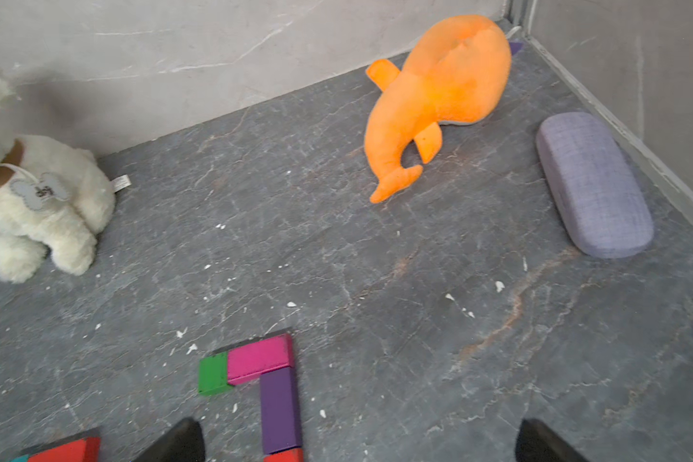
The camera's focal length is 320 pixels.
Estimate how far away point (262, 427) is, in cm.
27.3
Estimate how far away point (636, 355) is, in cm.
25.9
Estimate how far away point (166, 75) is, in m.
0.470
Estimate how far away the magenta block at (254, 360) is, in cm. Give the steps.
Actual size ≈ 6.3 cm
Edges: (228, 369), (292, 349)
Size in the image = √((292 − 228)² + (369 − 349)²) = 67 px
Depth = focal length × actual size ÷ size in the image = 320 × 6.3 ÷ 67 = 30.1 cm
